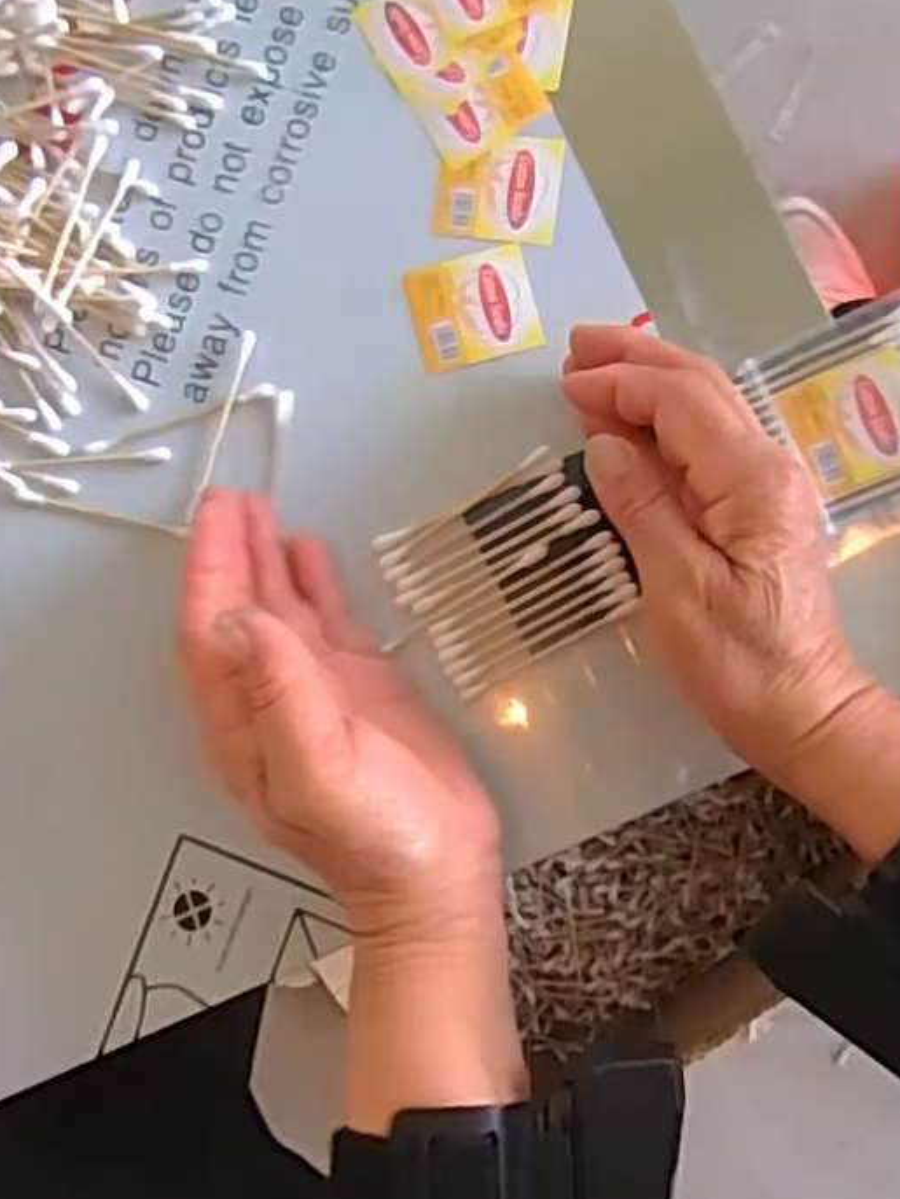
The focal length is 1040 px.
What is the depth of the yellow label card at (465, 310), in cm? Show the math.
Opposite edges: (411, 325), (533, 292)
Actual size: about 4.6 cm
Apparent size = sqrt((533 - 411)^2 + (325 - 292)^2) = 126 px
Depth = focal length * actual size / apparent size = 1040 * 4.6 / 126 = 38.0 cm
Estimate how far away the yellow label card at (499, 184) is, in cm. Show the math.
Opposite edges: (435, 190), (560, 190)
Actual size: about 4.6 cm
Apparent size = 560 - 435 = 125 px
Depth = focal length * actual size / apparent size = 1040 * 4.6 / 125 = 38.3 cm
